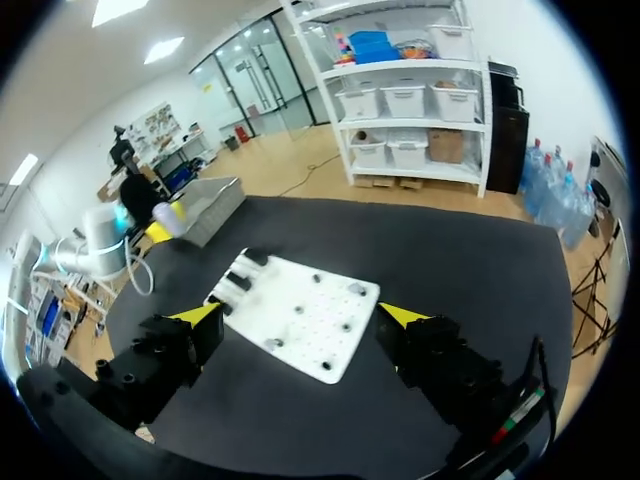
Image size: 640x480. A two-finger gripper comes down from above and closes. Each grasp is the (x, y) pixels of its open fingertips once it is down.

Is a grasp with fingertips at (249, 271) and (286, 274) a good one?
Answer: No

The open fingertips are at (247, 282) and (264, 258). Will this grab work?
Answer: No

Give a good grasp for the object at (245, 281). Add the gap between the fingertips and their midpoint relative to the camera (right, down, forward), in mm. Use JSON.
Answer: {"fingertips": [[235, 292], [247, 275]], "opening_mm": 41, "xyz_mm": [-122, 95, 377]}

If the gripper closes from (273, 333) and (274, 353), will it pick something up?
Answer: Yes

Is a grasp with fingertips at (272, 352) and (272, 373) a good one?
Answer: No

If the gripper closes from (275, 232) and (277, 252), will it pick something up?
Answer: No

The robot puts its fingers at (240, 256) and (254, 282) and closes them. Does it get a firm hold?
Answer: No

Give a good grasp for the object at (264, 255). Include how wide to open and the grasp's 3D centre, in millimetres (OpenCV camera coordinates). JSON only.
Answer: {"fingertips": [[247, 268], [261, 249]], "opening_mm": 50, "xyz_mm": [-104, 52, 415]}

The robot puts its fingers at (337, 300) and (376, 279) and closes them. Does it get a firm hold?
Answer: Yes

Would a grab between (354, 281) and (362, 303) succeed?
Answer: Yes

